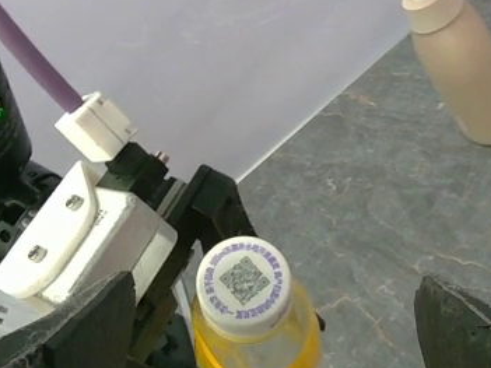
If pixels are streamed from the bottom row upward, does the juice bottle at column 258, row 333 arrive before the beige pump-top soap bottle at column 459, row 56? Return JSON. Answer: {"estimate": "yes"}
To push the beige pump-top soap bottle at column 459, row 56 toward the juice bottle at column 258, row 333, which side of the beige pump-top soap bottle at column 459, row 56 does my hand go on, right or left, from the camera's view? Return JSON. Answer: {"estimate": "right"}
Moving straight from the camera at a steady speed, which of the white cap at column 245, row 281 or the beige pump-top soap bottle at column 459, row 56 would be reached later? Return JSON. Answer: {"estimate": "the beige pump-top soap bottle"}
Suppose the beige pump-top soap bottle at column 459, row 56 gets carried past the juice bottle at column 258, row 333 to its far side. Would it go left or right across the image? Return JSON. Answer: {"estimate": "left"}
